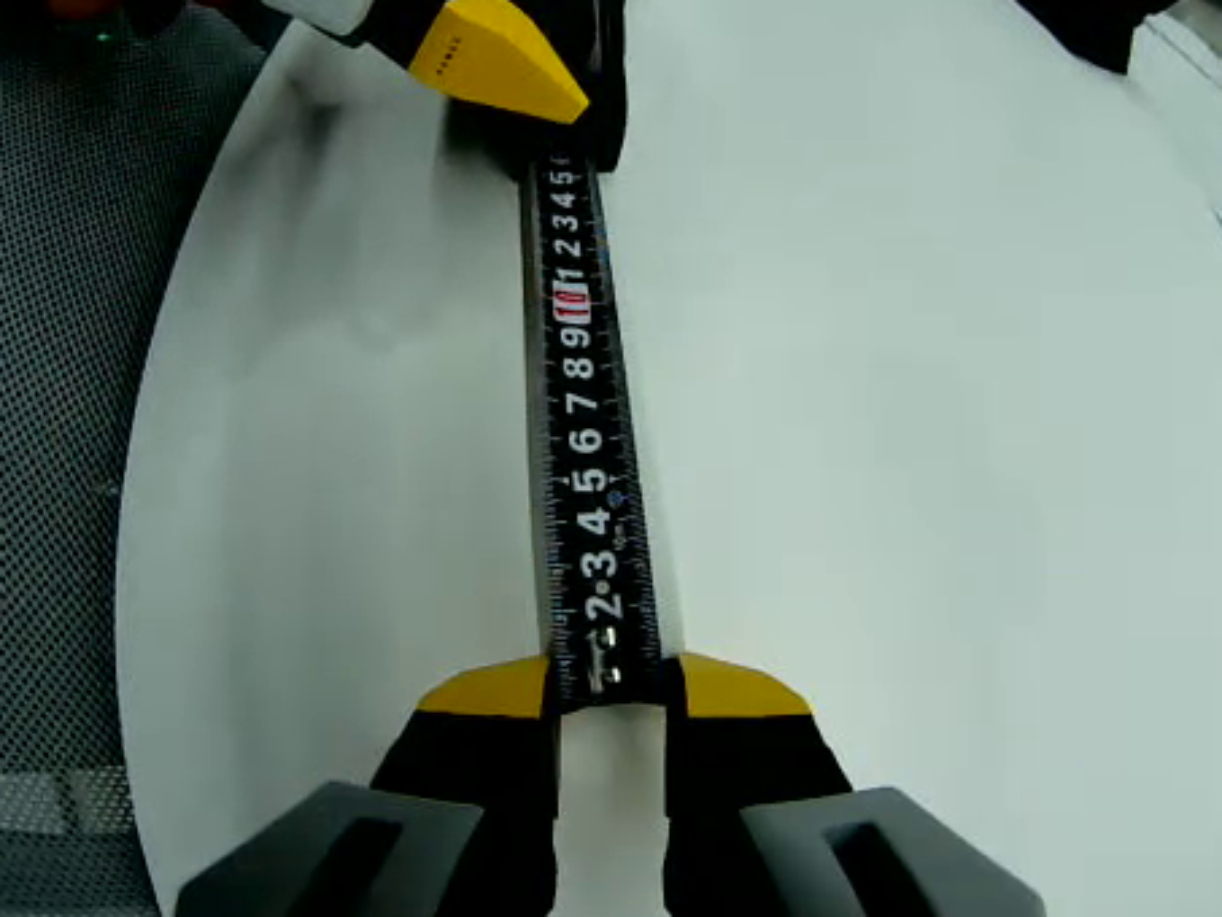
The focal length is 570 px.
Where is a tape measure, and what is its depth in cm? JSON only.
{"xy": [605, 654], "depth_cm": 10.6}
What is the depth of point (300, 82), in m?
0.228
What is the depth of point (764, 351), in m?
0.159
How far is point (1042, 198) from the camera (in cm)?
19.0
